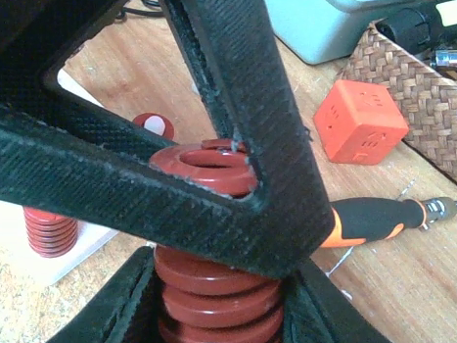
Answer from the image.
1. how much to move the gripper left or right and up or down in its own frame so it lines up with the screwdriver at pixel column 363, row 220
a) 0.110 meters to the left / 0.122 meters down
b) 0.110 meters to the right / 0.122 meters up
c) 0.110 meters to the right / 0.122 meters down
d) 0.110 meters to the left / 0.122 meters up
c) 0.110 meters to the right / 0.122 meters down
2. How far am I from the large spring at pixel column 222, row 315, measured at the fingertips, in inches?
0.8 inches
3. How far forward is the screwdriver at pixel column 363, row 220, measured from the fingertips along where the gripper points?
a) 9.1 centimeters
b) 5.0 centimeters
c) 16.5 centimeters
c) 16.5 centimeters
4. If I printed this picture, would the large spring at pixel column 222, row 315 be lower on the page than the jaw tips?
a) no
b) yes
b) yes
